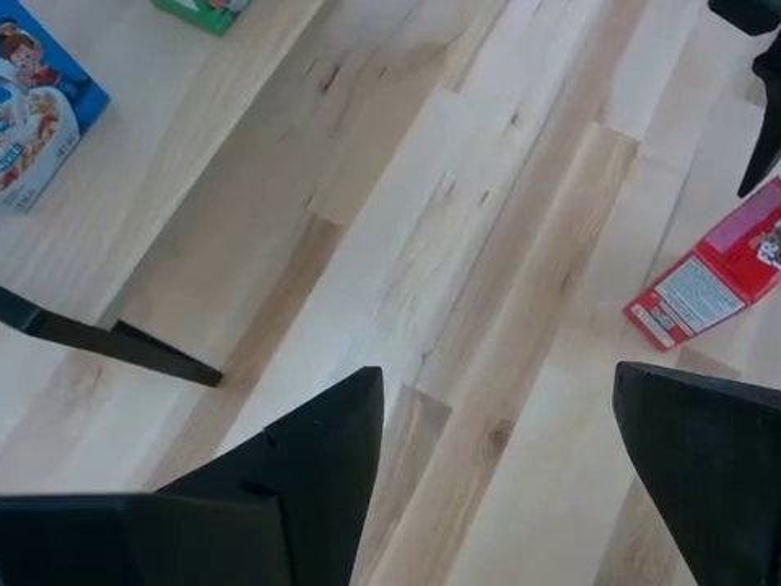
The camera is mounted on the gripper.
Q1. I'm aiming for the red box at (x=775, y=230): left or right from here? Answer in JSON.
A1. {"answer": "right"}

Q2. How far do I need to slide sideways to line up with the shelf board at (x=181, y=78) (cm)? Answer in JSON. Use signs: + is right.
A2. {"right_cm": -14.6}

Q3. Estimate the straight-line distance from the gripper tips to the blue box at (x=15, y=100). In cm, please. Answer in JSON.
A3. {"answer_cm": 23.3}

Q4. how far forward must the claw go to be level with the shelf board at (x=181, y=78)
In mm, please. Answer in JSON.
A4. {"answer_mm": 187}

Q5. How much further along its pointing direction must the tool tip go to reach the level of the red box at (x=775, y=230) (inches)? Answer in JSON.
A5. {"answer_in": 7.3}

